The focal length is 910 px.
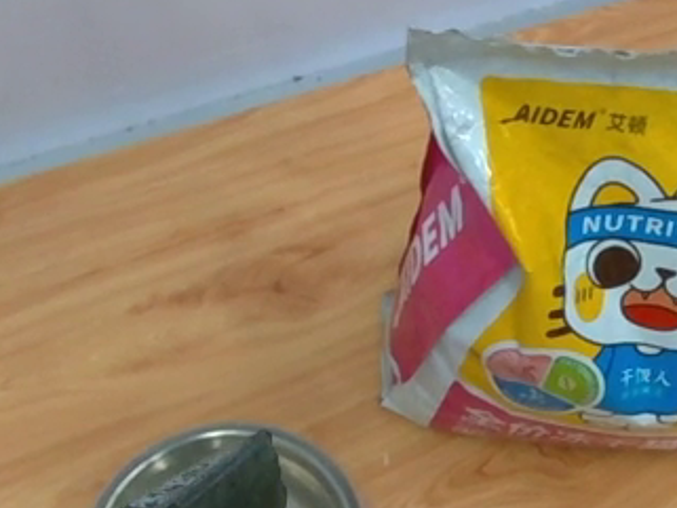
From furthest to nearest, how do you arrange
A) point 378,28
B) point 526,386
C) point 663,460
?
1. point 378,28
2. point 663,460
3. point 526,386

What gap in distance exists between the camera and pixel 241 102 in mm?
727

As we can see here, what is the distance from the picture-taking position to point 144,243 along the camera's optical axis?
0.641 meters

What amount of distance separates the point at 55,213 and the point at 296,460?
0.851ft

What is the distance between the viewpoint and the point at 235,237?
64.3cm

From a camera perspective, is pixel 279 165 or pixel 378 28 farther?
pixel 378 28

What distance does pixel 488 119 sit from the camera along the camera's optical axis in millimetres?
366

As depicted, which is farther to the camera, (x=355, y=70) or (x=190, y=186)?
(x=355, y=70)

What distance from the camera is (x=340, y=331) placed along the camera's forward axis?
0.599 metres

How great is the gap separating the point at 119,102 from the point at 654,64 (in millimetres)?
441

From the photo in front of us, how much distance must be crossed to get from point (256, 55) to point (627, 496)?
0.420 meters

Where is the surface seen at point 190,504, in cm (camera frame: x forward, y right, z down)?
(11.6, -1.8, 3.1)

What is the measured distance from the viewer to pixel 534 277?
38.3cm

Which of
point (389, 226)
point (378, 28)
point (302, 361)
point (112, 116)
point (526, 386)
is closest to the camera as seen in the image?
point (526, 386)

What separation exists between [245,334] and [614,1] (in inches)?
18.54

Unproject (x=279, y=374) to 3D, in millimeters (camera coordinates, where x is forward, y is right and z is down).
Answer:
(580, -34, 74)

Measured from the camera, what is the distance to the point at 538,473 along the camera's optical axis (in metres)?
0.536

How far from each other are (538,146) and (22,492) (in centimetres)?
34.7

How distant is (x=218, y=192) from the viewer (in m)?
0.667

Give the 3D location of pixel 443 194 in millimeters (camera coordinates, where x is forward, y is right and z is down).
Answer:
(442, 51, -28)

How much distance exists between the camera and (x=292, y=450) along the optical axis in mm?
495

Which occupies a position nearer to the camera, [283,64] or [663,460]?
[663,460]

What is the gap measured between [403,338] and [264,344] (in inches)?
4.82
